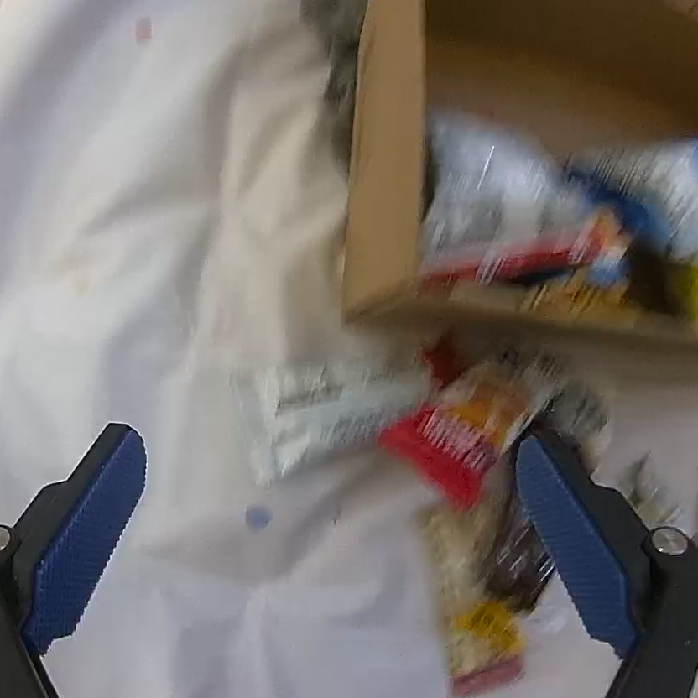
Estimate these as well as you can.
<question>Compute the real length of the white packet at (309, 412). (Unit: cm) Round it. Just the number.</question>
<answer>8</answer>
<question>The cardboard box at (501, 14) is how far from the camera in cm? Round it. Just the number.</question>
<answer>25</answer>
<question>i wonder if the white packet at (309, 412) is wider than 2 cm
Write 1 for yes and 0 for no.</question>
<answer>1</answer>
